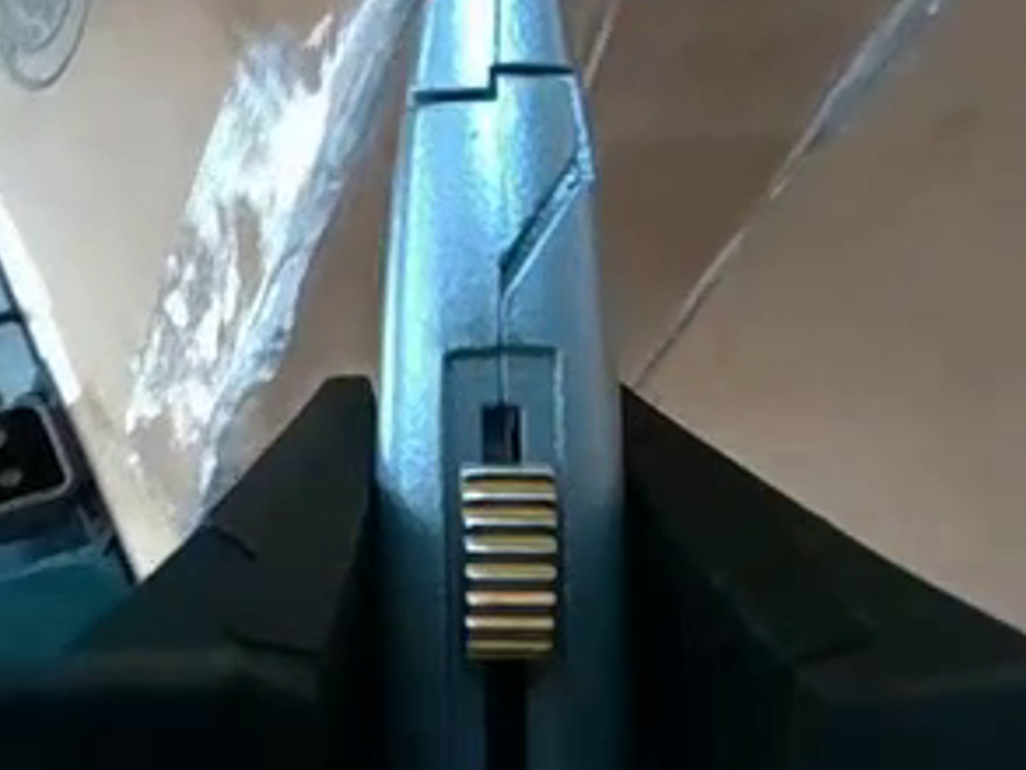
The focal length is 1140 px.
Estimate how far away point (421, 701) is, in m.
0.072
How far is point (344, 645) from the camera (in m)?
0.063
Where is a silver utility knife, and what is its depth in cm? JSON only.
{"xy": [477, 243], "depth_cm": 8.0}
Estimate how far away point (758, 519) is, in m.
0.075
